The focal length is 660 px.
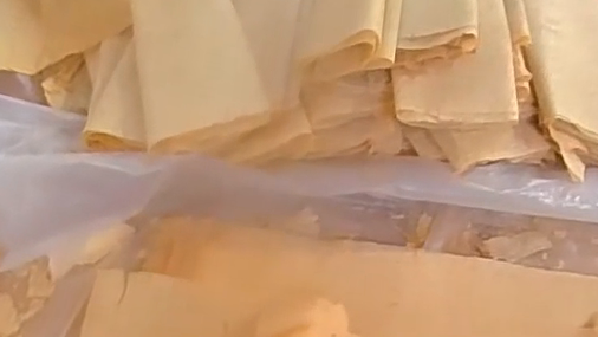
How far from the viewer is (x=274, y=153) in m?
0.638

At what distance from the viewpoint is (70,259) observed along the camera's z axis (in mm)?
649

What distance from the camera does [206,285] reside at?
0.633 metres

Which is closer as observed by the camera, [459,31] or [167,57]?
[459,31]

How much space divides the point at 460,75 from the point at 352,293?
0.235 meters

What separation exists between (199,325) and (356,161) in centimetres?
22.3

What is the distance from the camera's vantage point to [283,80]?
2.148 feet

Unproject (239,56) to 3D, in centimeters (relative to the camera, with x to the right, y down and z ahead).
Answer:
(-6.2, -11.6, 67.9)

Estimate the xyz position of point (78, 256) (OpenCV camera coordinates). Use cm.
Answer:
(-21.5, 8.5, 65.1)

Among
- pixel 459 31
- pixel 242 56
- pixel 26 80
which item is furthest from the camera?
pixel 26 80

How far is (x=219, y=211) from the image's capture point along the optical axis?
672 millimetres

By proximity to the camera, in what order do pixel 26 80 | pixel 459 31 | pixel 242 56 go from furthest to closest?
pixel 26 80, pixel 242 56, pixel 459 31

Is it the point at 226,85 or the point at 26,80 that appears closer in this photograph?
the point at 226,85

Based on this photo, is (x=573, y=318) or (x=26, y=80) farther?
(x=26, y=80)

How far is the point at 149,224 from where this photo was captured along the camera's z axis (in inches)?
26.78

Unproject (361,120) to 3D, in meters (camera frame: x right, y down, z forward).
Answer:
(0.062, -0.049, 0.659)

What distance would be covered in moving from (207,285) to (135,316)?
0.070 metres

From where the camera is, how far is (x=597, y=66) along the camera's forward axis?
2.444 ft

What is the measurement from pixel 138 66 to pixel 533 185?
42.0 cm

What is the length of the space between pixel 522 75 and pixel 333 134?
0.204 meters

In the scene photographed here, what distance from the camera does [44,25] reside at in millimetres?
812

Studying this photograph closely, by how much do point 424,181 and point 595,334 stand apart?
0.687 ft

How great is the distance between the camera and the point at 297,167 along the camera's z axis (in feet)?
2.207
